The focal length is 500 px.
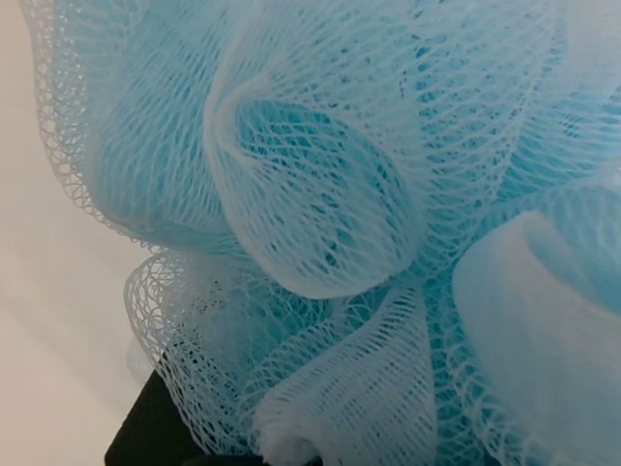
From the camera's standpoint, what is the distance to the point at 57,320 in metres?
0.198

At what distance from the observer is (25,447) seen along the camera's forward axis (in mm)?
199

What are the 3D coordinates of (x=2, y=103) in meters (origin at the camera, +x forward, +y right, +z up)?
(0.198, -0.120, 0.050)

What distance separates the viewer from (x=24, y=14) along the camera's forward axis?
19.3 centimetres

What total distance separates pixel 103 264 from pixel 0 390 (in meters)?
0.066

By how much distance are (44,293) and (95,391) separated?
0.143ft

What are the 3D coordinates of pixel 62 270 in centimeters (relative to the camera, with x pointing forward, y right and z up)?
(19.8, -9.8, -1.5)

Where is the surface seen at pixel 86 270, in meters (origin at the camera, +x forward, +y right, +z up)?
(0.198, -0.088, -0.015)

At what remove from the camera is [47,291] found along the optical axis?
0.649 ft

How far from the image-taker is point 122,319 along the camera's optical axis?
0.198 m

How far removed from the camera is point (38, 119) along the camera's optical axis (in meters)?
0.197

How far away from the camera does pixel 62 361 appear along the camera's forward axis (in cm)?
19.8

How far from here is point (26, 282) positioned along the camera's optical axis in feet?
0.649

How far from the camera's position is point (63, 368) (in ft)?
0.651
